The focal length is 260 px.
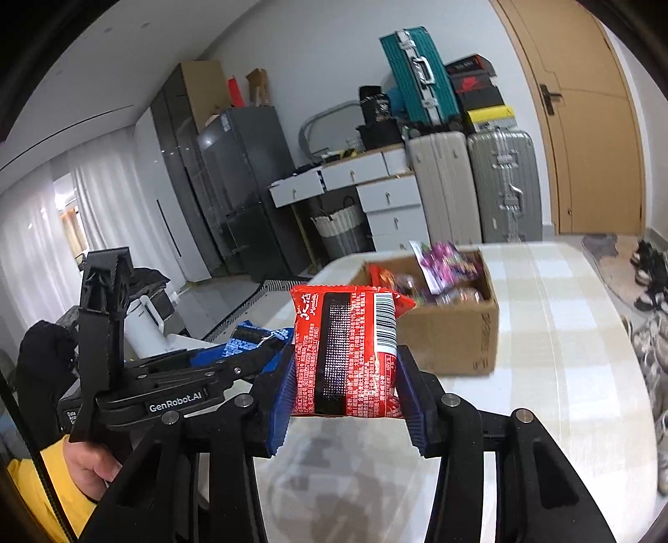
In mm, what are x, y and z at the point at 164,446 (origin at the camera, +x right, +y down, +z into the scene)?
(-53, 45, 50)

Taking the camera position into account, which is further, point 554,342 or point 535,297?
point 535,297

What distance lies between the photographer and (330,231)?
163.5cm

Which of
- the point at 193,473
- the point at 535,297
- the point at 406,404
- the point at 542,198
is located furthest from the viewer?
the point at 542,198

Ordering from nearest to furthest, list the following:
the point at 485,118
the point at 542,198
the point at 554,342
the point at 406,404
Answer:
the point at 406,404
the point at 554,342
the point at 485,118
the point at 542,198

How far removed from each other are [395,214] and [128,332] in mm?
1422

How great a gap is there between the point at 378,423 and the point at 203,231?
2.732 m

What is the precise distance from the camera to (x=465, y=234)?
1.259 metres

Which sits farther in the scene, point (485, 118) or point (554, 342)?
point (485, 118)

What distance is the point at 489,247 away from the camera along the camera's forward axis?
21.84 inches

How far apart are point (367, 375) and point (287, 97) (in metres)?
2.337

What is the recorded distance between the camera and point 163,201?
8.139 ft

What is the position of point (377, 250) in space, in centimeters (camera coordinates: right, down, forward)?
(19.6, -24.9, 158.7)

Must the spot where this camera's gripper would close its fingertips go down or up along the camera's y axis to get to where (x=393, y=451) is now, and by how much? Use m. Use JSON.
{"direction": "down", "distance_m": 0.136}

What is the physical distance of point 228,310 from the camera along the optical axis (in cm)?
197.1

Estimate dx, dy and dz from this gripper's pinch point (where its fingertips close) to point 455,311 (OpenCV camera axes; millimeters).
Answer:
(110, -15, 114)

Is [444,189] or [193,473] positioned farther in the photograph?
[444,189]

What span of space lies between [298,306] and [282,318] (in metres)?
0.458

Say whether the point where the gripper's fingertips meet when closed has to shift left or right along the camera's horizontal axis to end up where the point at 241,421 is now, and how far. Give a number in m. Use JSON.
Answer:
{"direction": "left", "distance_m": 0.034}

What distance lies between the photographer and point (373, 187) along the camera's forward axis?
1357mm

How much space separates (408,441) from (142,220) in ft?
12.172

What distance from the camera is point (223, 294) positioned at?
237.7 cm

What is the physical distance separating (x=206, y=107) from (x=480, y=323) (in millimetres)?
2584

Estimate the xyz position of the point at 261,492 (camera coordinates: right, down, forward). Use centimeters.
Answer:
(-9.7, 23.1, 21.3)

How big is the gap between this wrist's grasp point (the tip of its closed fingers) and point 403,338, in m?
0.171

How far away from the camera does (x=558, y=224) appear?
4.308 feet

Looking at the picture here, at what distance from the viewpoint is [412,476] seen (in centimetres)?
19.8
